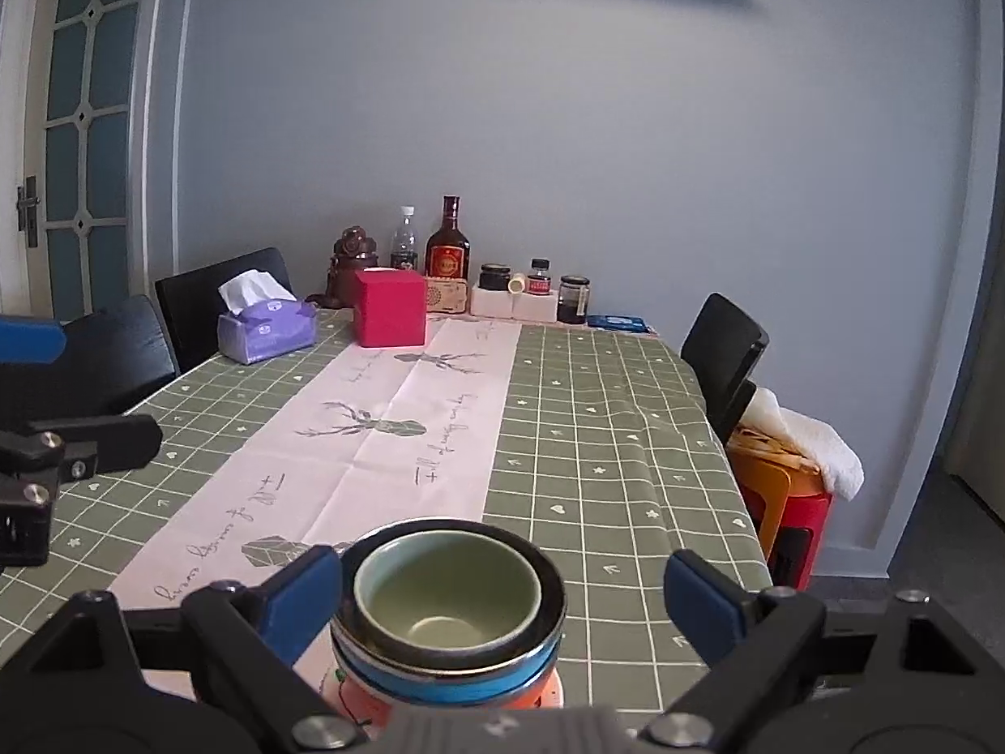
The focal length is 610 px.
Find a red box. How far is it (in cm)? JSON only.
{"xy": [394, 296], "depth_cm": 105.6}
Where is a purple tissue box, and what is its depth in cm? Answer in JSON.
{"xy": [268, 329], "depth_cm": 95.8}
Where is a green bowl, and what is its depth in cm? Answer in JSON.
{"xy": [453, 593], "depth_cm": 34.7}
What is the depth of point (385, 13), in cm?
119.1
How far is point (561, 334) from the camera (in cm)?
125.0
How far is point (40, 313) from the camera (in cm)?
178.1
